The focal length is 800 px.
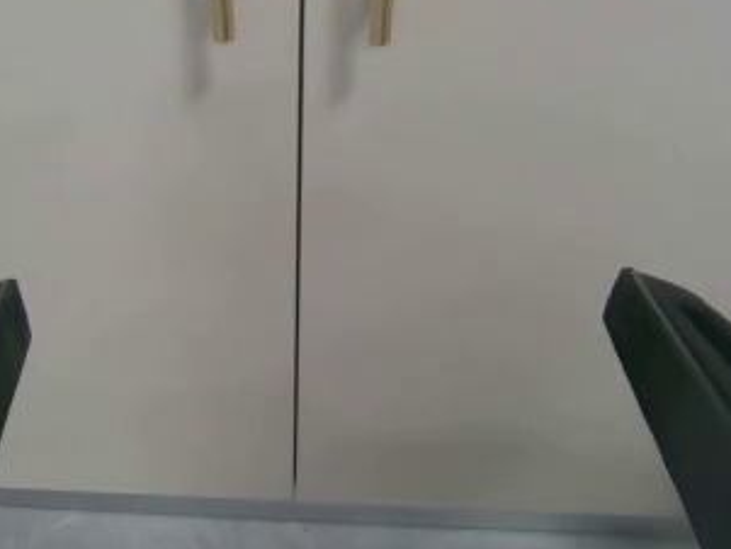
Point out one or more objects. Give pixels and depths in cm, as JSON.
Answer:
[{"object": "cabinet doors", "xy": [511, 207], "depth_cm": 50.1}]

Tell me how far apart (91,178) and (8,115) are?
0.189ft

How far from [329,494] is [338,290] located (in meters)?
0.231

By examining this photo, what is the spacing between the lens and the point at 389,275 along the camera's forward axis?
528mm

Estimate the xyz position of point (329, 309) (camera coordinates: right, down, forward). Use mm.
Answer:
(-26, 24, 542)

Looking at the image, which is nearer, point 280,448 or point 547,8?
point 547,8

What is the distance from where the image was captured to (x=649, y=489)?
2.286ft

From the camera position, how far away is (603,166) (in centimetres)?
48.7

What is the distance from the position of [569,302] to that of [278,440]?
24.4 centimetres

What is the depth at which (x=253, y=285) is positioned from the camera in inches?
20.66

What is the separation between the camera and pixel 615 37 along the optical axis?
1.437ft

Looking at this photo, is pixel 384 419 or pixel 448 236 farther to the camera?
pixel 384 419

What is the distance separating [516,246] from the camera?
521mm

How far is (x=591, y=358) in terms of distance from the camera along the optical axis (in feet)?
1.942

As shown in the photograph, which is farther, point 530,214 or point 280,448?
point 280,448

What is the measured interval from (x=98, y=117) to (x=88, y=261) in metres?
0.104

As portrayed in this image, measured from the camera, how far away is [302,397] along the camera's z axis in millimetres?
596

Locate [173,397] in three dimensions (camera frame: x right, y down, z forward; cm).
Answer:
(-14.5, 9.2, 58.7)
